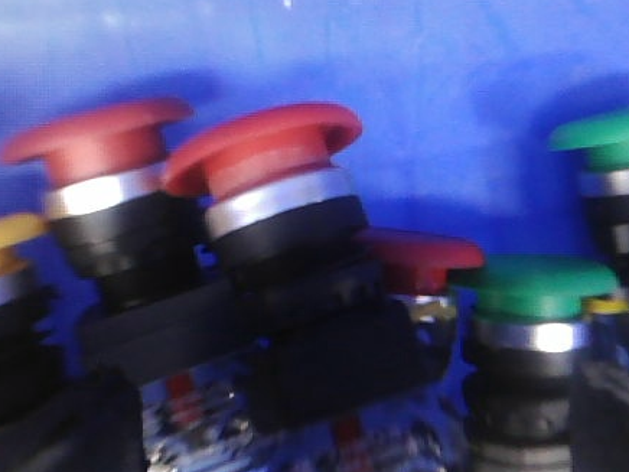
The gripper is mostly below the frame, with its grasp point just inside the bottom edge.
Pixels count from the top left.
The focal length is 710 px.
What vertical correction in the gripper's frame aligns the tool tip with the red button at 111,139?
up by 4.6 cm
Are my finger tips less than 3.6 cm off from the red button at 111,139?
no
